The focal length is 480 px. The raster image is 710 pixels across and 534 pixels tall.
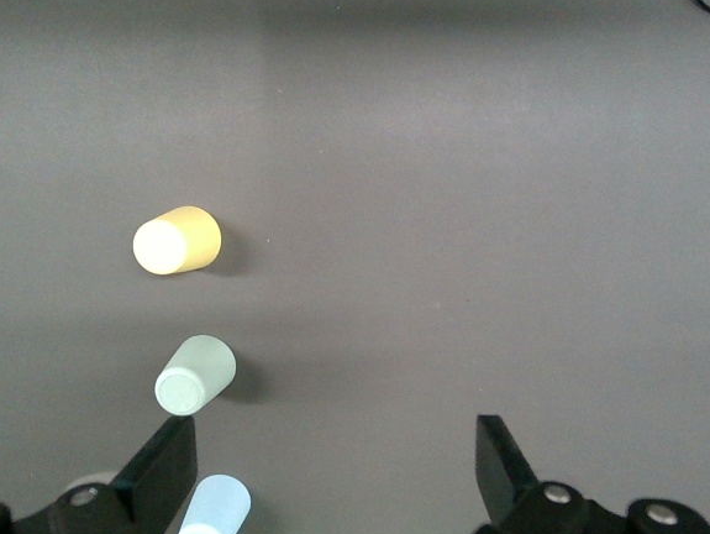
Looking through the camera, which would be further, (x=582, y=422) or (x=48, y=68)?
(x=582, y=422)

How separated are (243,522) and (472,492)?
308 millimetres

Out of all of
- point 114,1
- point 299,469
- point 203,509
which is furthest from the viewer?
point 299,469

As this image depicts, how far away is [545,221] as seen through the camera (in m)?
0.555

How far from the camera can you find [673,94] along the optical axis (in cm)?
52.5

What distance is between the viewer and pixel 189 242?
1.654 ft

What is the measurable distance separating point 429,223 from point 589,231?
0.189 metres

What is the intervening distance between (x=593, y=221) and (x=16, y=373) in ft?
2.431

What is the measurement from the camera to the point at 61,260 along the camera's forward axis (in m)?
0.583

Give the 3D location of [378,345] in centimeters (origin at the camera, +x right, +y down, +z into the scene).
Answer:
(2.9, 9.6, 59.0)

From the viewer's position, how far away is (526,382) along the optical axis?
0.593 metres

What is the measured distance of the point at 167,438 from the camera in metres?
0.133

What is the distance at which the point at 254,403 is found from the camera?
0.610 m

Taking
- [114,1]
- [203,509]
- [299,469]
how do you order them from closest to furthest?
[114,1] → [203,509] → [299,469]

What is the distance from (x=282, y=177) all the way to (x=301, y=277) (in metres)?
0.120

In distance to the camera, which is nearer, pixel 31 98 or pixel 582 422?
pixel 31 98

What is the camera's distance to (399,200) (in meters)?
0.557

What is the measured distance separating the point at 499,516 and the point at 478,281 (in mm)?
463

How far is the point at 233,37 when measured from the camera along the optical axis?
0.529 metres

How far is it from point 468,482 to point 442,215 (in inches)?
13.77

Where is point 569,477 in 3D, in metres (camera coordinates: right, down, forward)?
(0.279, 0.273, 0.615)

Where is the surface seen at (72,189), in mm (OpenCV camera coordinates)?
(-337, -92, 566)
